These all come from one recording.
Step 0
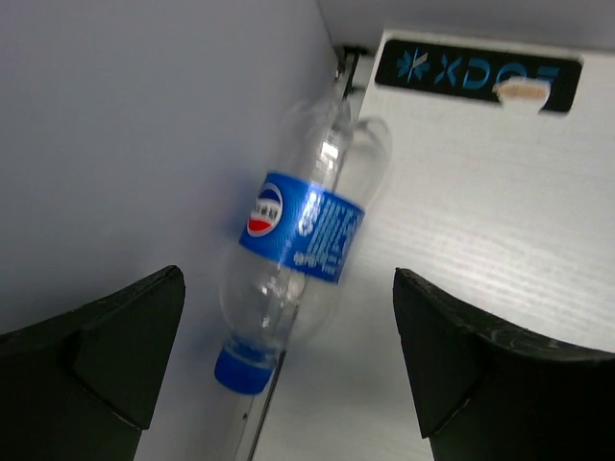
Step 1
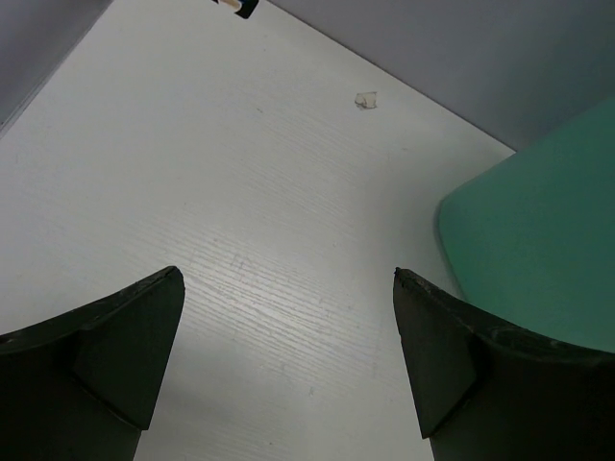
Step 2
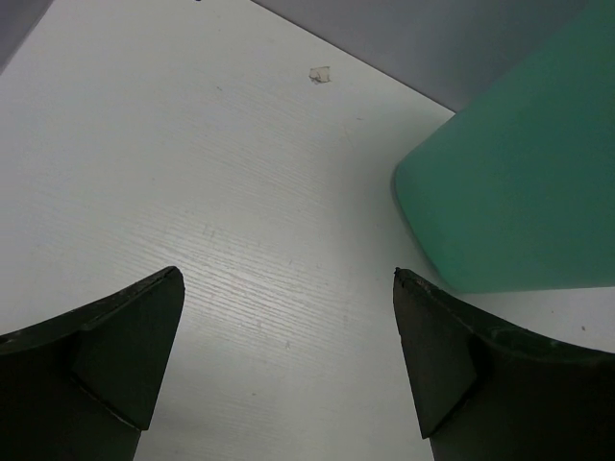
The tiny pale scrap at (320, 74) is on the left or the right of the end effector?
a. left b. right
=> b. right
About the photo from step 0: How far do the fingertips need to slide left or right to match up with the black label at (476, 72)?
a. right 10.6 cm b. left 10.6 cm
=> a. right 10.6 cm
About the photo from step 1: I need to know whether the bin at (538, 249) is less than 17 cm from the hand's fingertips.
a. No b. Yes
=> a. No
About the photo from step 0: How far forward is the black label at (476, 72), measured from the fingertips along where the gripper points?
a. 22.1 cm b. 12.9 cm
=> b. 12.9 cm
